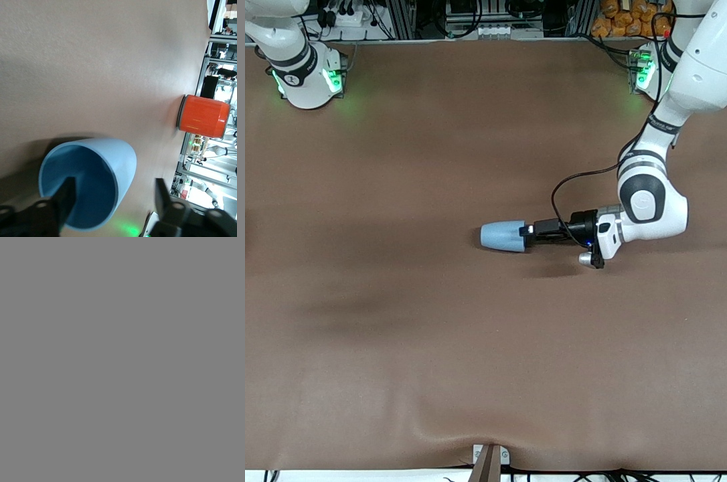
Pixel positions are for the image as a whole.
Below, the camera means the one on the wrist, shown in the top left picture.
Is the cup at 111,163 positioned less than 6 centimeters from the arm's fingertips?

Yes

